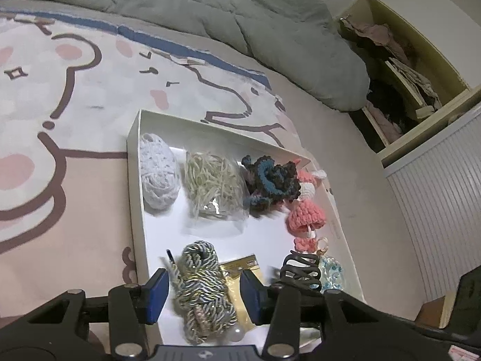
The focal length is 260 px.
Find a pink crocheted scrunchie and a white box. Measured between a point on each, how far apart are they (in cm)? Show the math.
Pink crocheted scrunchie: at (305, 216), depth ≈ 34.7 cm
White box: at (265, 237), depth ≈ 33.7 cm
Offset in the image plane ≈ 6.8 cm
Depth offset = 34.7 - 33.7 = 1.0 cm
Straight-line distance = √(offset in the image plane² + depth offset²) = √(6.8² + 1.0²) = 6.9 cm
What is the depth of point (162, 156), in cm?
25.4
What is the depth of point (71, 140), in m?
0.246
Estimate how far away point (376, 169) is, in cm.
87.0
